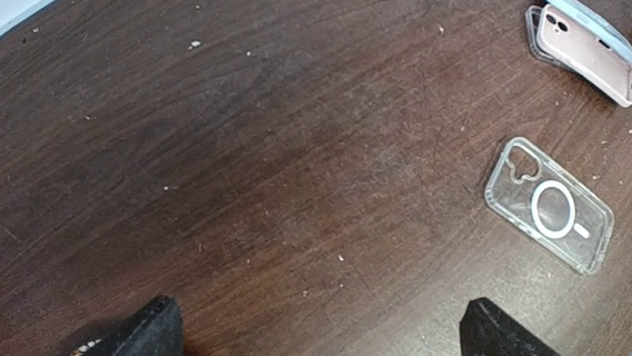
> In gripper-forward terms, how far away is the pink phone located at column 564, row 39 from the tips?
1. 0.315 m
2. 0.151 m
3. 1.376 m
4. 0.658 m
1.
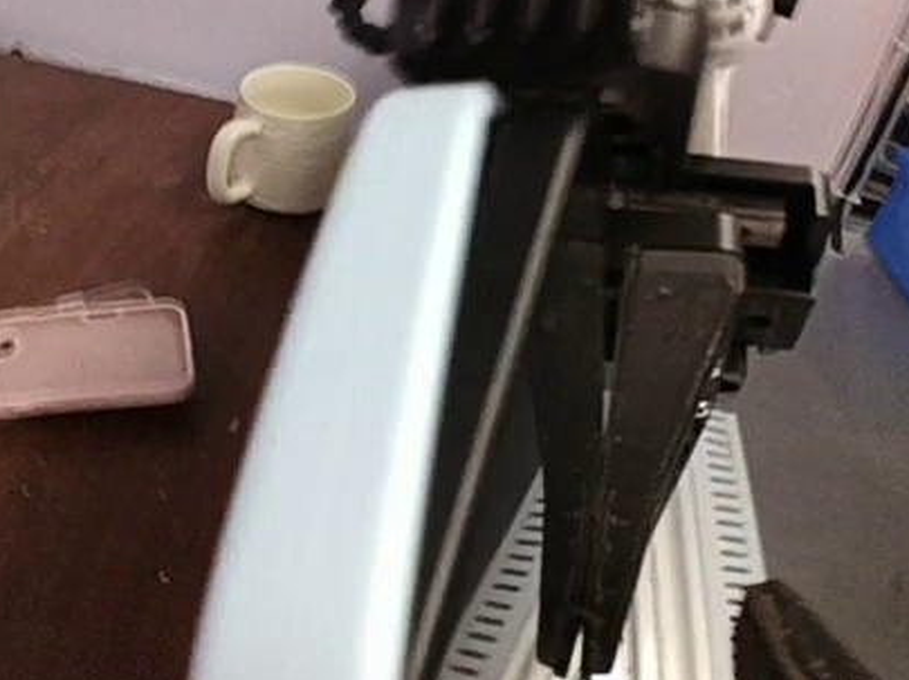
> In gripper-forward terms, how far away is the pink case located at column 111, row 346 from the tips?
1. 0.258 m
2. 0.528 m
1.
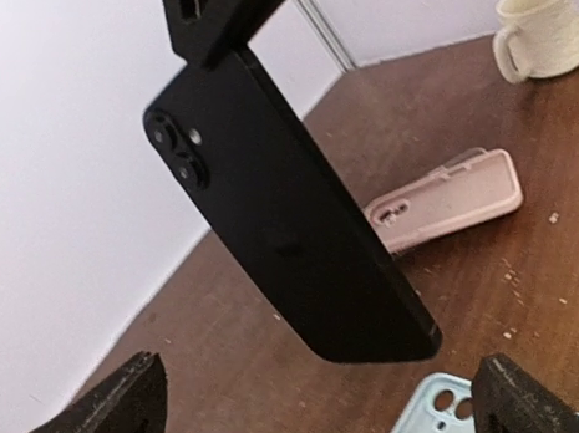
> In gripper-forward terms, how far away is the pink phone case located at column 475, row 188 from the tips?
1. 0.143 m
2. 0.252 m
2.
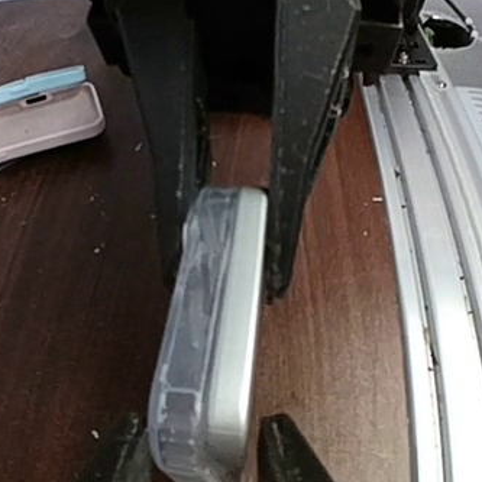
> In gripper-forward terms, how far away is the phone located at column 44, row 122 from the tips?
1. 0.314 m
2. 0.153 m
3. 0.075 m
1.
